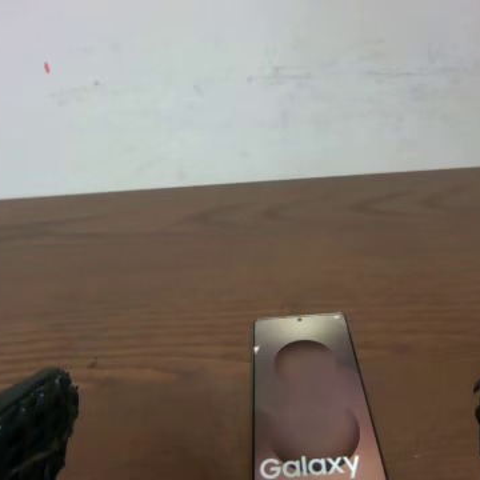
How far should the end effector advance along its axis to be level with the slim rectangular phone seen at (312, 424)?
around 12.0 cm

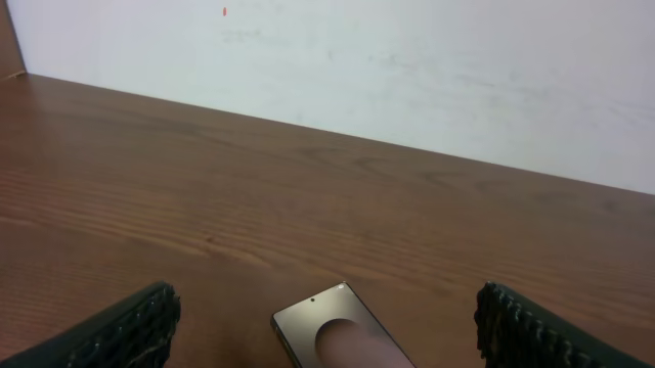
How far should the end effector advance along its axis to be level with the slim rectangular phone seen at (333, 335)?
around 10.9 cm

